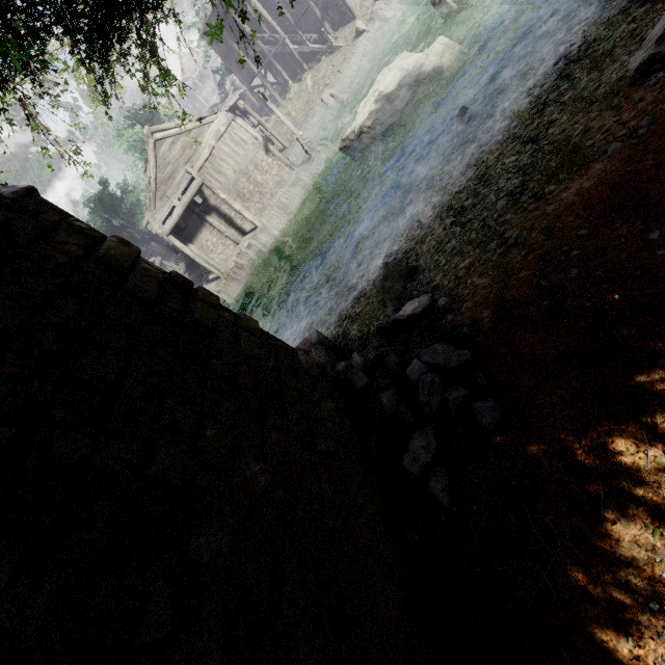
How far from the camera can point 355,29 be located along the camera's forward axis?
27.2 metres

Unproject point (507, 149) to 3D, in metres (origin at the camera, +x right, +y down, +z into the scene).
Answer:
(4.44, -4.65, 8.44)

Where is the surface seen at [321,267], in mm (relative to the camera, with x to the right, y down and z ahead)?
(-528, -3143, 16094)

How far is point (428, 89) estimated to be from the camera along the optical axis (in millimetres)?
15867

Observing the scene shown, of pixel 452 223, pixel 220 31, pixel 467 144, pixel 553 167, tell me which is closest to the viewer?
pixel 220 31

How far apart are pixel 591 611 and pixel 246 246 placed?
25.3 meters

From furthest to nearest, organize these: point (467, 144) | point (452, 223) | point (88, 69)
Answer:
point (467, 144)
point (452, 223)
point (88, 69)

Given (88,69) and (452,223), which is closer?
(88,69)

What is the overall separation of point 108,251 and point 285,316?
12.5m

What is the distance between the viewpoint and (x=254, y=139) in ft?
79.4

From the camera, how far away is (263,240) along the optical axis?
964 inches

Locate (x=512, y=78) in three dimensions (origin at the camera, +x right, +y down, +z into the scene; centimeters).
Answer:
(583, -822, 1076)

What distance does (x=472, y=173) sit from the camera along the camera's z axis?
9320 mm

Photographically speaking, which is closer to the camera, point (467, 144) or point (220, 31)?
point (220, 31)

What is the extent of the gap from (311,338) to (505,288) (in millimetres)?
4861

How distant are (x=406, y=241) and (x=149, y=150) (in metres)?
20.7

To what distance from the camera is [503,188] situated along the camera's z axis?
752 cm

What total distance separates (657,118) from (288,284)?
1550 centimetres

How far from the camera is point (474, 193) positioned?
8.53 m

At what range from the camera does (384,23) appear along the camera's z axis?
2552cm

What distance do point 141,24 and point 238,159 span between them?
77.9 feet

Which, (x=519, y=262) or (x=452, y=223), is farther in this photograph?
(x=452, y=223)

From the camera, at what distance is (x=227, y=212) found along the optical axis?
1003 inches
